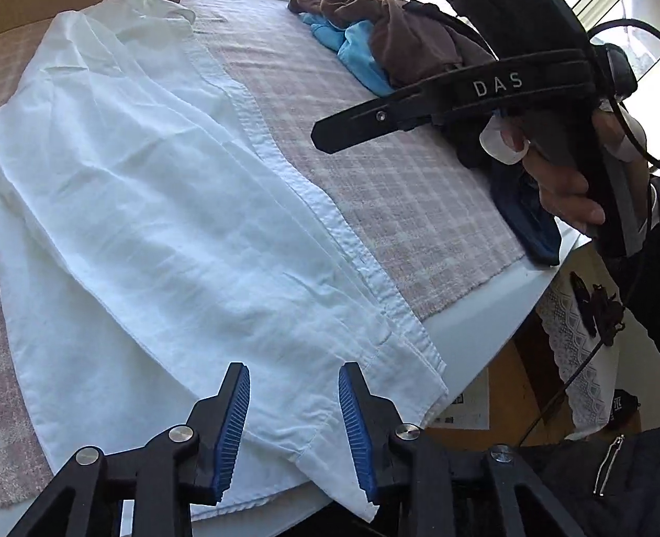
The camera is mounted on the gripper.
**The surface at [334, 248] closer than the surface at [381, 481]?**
no

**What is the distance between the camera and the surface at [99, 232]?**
15.3cm

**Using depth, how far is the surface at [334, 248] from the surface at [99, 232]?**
15.4cm

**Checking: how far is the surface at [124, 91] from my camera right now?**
20.0cm

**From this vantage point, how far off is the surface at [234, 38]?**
34.5cm

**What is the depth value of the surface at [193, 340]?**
15.7cm

